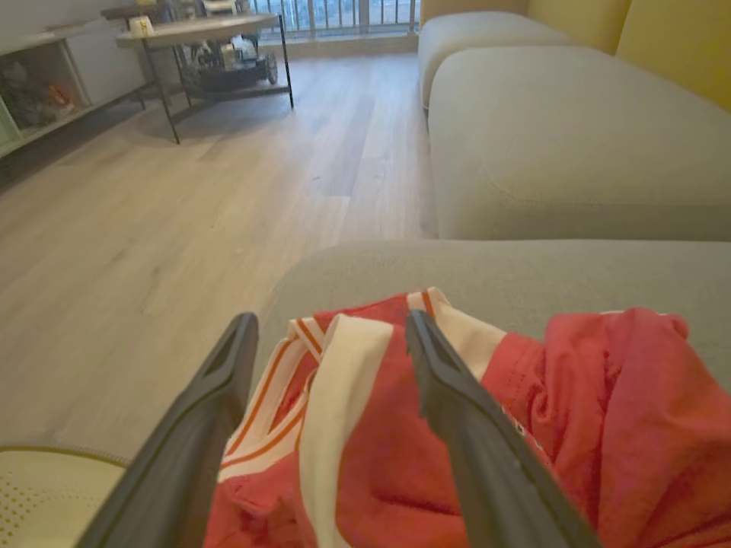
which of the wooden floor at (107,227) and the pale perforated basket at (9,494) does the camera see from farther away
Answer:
the wooden floor
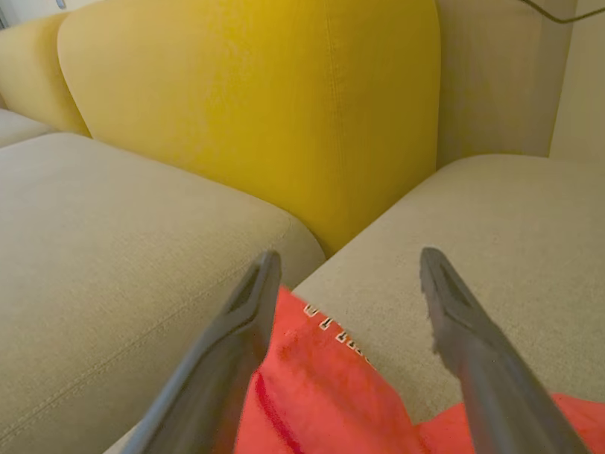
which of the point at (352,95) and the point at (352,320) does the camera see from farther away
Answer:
the point at (352,95)
